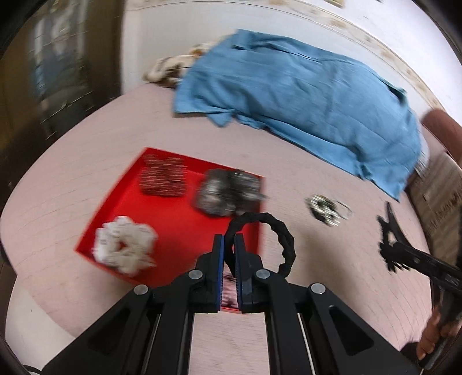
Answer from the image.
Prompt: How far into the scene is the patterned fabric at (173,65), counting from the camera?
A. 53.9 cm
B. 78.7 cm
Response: A.

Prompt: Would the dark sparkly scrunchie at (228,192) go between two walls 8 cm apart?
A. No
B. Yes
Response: A.

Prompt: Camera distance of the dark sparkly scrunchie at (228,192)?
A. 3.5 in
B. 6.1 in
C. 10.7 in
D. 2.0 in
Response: C.

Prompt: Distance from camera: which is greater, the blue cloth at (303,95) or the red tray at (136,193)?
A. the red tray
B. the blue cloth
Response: B.

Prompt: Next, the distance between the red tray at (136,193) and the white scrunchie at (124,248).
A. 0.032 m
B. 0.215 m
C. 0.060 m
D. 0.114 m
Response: D.

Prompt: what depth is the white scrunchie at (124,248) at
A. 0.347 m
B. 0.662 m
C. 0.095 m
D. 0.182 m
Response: D.

